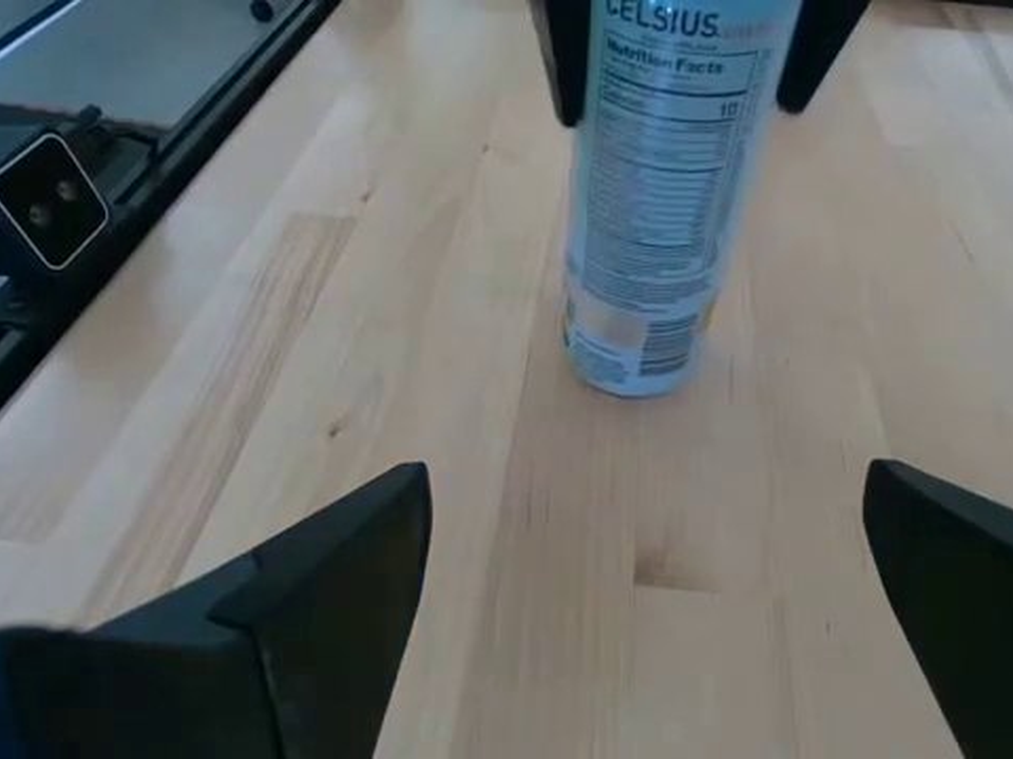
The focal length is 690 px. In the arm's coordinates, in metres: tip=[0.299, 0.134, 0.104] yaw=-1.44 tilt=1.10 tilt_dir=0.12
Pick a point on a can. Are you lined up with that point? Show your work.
Can: at (686, 55)
Going straight down, the gripper lands at: (612, 718)
Error right in the picture: about 0.013 m
Error up in the picture: about 0.110 m
Picture right, in the arm's axes = (cos(yaw), sin(yaw)) = (cos(-1.44), sin(-1.44)) = (0.130, -0.991)
Picture up, in the arm's axes = (-sin(yaw), cos(yaw)) = (0.991, 0.130)
Move = error right * picture right + error up * picture up = 0.013 * (0.130, -0.991) + 0.110 * (0.991, 0.130) = (0.111, 0.001) m
New position = tip + move = (0.299, 0.134) + (0.111, 0.001) = (0.410, 0.135) m
Distance to move = sqrt(0.111^2 + 0.001^2) = 0.111 m
Lined up (within 0.02 m)? 0.111 >= 0.02, so no
